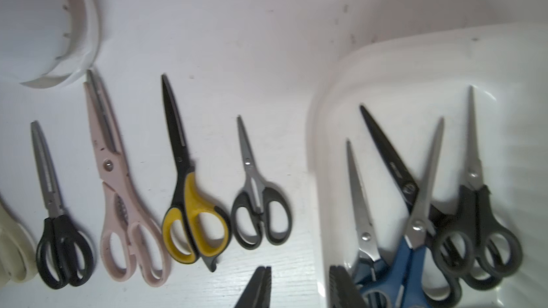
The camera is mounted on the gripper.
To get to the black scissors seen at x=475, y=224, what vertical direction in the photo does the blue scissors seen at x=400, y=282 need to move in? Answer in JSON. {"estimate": "up"}
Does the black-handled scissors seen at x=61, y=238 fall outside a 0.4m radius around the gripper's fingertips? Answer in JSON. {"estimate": false}
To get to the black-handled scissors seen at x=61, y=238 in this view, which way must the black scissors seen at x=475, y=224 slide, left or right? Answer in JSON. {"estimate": "left"}
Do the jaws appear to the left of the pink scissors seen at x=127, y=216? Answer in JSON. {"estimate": false}
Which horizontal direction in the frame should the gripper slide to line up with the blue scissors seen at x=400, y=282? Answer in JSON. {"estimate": "right"}
